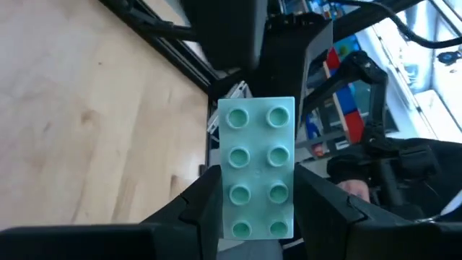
Before I do anything, I need to know how wide the small blue brick @ <257, 122> is. Use centimetres.
Answer: 3.1
Give me the longest visible dimension of the small blue brick @ <257, 122>. Use centimetres.
Answer: 6.1
Say the depth of the small blue brick @ <257, 122>. Use centimetres.
Answer: 9.7
